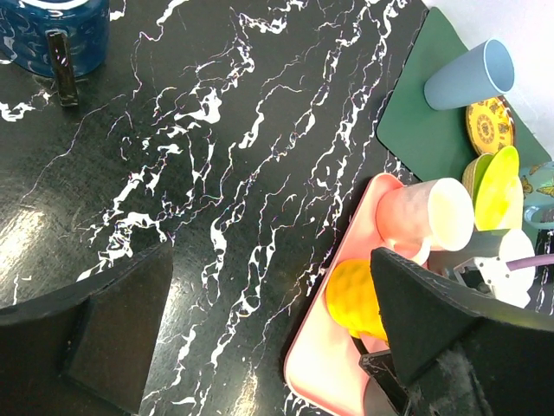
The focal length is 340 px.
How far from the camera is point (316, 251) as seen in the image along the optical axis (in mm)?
410

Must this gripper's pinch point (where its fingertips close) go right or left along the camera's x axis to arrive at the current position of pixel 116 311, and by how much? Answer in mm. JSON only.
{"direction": "left", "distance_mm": 44}

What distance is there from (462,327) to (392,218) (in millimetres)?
360

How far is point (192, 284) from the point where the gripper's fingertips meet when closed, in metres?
0.21

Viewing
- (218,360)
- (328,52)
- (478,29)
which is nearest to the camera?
(218,360)

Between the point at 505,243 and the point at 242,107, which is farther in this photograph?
the point at 505,243

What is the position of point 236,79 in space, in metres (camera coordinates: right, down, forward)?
(-0.047, -0.149, 0.380)

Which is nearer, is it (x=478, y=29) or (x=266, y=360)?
(x=266, y=360)

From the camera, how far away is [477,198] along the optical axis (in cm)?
50.6

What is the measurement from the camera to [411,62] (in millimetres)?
530

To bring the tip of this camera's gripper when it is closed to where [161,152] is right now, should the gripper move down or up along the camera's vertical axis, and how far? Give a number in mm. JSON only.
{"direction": "up", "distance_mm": 77}

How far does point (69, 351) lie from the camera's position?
0.07 m

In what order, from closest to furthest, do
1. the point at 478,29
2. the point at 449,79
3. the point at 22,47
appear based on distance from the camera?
the point at 22,47, the point at 449,79, the point at 478,29

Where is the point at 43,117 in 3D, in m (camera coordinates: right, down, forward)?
(-0.202, -0.081, 0.287)

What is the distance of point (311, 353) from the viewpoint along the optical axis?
391 millimetres

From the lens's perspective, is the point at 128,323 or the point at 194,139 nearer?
the point at 128,323

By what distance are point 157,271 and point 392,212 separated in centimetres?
35.2

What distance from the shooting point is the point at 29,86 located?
0.933 feet

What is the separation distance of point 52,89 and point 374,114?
0.39 meters

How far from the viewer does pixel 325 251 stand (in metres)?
0.42

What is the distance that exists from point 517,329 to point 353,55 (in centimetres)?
48.1

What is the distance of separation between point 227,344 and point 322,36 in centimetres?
40.0

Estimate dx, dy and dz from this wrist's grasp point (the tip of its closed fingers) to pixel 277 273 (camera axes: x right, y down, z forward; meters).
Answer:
(0.001, 0.051, 0.233)

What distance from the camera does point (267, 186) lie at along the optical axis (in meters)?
0.39

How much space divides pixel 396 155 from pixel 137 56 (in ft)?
1.18

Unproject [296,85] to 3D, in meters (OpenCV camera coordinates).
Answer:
(0.023, -0.157, 0.420)

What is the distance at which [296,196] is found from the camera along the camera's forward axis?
0.40m
